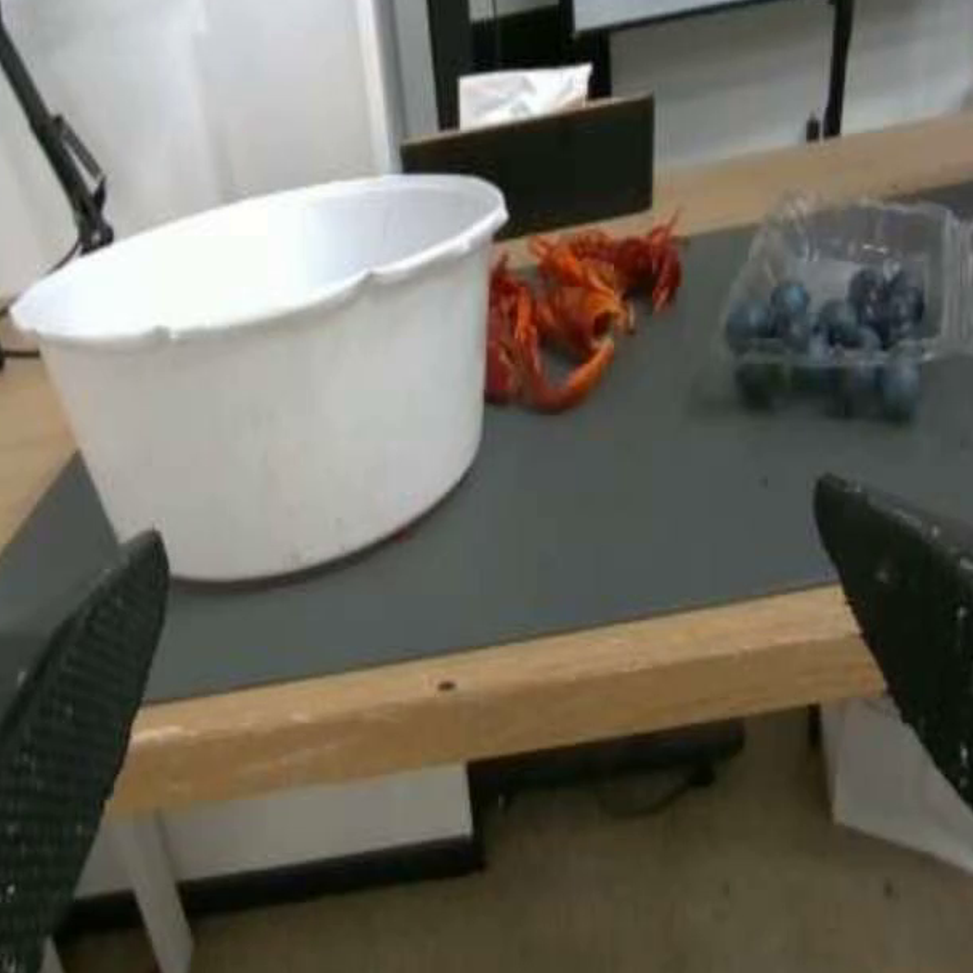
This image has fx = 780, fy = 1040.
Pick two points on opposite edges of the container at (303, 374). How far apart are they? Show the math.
Real span ~ 17.7 cm
Opposite edges: (80, 449), (484, 314)
Apparent span = sqrt((484 - 80)**2 + (449 - 314)**2) = 426 px
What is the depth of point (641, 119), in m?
0.698
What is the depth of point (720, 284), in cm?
52.5
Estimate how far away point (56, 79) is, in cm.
81.6
